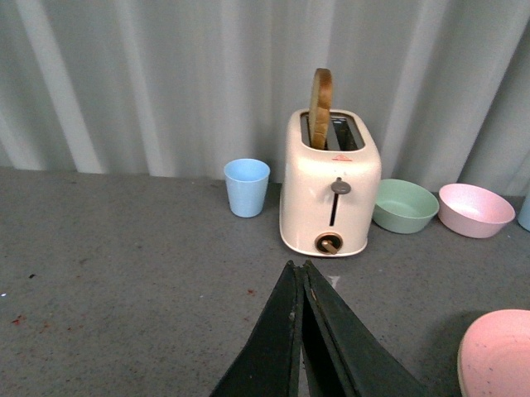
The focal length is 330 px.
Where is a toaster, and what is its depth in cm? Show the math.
Location: (330, 185)
Endpoints: (284, 179), (377, 187)
Span in the image = √((377 − 284)² + (187 − 179)²) = 93 px
True span ≈ 12.7 cm
Distance from the camera = focal length × true span / span in the image = 330 × 12.7 / 93 = 45.1 cm
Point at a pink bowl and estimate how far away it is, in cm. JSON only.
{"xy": [477, 210], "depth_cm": 62.7}
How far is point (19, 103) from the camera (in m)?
0.638
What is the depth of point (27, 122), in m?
0.663
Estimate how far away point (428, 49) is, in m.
0.530
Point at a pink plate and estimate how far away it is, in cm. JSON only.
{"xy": [493, 353], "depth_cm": 37.7}
